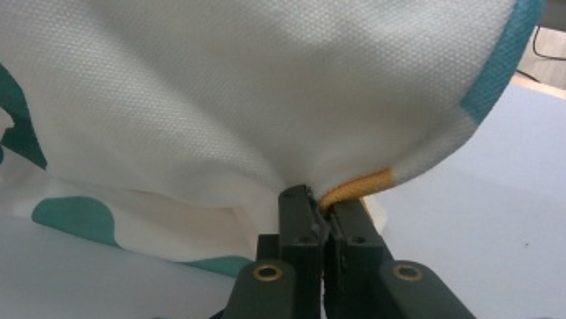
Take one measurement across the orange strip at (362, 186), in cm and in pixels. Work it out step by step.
Physical span ~ 2.3 cm
Edges: (319, 201), (393, 176)
Span in the image = sqrt((393 - 319)**2 + (201 - 176)**2) = 78 px
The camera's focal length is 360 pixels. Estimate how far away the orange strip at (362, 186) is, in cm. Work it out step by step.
Depth = focal length * physical span / span in the image = 360 * 2.3 / 78 = 10.6 cm
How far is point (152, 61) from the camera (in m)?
0.113
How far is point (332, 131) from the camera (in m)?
0.093
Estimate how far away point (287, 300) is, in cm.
6.5
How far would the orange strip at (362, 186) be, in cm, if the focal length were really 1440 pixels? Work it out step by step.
Depth = focal length * physical span / span in the image = 1440 * 2.3 / 78 = 42.5 cm
